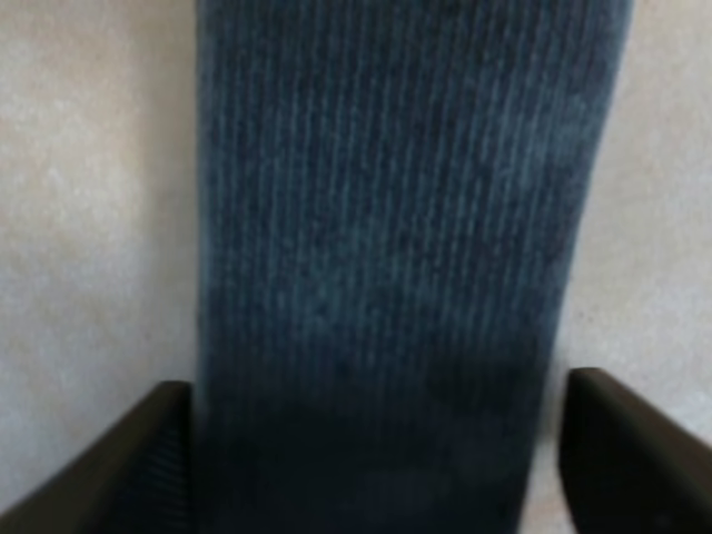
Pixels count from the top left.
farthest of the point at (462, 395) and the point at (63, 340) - The point at (63, 340)
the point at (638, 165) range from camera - 117 mm
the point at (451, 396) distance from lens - 106 mm
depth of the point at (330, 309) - 101 mm
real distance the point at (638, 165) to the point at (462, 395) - 50 mm
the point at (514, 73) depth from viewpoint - 89 mm
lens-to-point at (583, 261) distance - 123 mm
